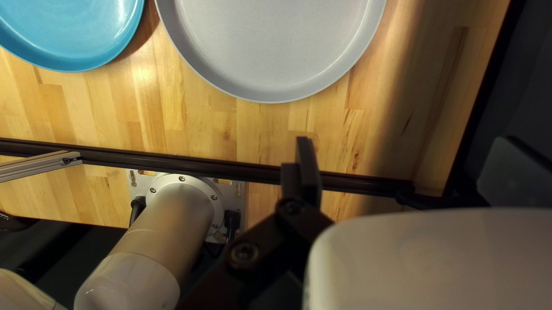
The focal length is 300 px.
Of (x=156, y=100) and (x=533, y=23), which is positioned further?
(x=156, y=100)

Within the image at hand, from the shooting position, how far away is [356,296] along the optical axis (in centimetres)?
6.2

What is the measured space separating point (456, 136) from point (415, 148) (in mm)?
51

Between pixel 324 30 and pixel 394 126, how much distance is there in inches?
5.98

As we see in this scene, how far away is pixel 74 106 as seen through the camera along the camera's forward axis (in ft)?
1.437

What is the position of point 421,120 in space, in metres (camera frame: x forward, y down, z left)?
(0.389, -0.042, -0.189)

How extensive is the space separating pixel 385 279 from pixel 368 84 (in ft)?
1.131

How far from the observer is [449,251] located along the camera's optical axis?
68mm

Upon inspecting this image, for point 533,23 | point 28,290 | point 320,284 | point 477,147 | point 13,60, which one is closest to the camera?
point 320,284

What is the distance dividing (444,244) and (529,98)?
1.165ft

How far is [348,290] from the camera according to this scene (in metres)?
0.063

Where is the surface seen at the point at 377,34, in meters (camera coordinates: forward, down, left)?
(0.348, -0.136, -0.120)

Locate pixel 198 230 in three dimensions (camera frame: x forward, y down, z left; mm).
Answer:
(407, 102, 99)

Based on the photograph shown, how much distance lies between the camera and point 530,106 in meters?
0.324

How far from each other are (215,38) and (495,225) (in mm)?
355

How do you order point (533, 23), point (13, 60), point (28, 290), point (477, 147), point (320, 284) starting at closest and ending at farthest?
point (320, 284), point (28, 290), point (533, 23), point (477, 147), point (13, 60)

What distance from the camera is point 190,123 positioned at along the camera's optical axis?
429mm

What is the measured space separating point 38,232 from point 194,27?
1.622 feet

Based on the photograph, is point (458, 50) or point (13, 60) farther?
point (13, 60)

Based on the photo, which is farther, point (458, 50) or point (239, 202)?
point (239, 202)

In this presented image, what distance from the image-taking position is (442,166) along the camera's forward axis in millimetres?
415

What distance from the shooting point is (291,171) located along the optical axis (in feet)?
0.425

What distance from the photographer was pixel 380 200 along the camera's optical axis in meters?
0.445
